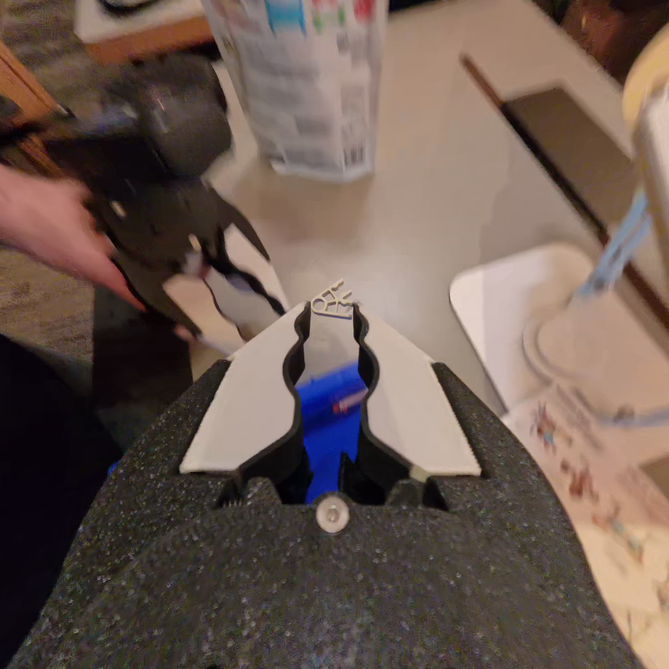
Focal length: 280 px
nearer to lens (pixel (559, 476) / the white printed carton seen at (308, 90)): pixel (559, 476)
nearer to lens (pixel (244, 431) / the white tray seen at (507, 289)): pixel (244, 431)
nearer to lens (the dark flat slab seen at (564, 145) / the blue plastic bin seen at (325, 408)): the blue plastic bin
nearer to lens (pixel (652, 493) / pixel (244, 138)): pixel (652, 493)
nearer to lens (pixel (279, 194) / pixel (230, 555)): pixel (230, 555)
